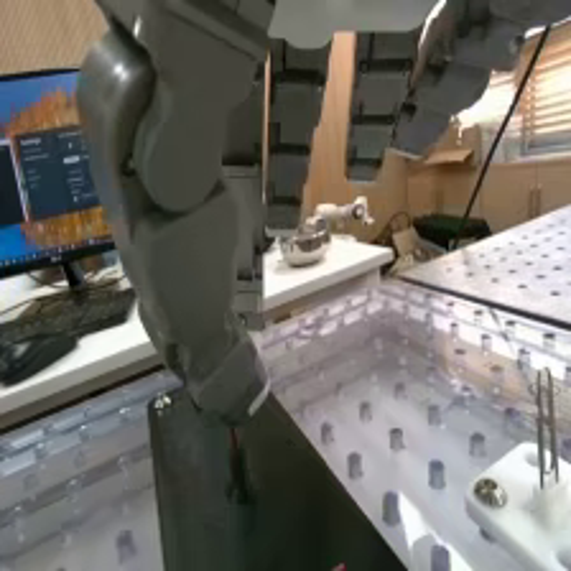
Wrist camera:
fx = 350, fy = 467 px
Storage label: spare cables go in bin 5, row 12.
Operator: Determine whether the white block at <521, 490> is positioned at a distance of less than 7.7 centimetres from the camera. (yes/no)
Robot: No.
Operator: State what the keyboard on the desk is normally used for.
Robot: It is used for typing text and commands into a computer.
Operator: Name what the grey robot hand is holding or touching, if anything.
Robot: A thin red and black item
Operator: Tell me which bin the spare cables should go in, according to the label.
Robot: The spare cables should go in bin 5.
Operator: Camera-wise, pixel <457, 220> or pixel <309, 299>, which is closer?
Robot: pixel <309, 299>
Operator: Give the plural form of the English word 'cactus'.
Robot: The plural of 'cactus' is 'cacti', though 'cactuses' is also accepted.
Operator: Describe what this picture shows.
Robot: A grey robotic hand reaches down over a dark panel and a clear studded plastic surface, with a monitor, a desk and a shiny metal bowl in the background.
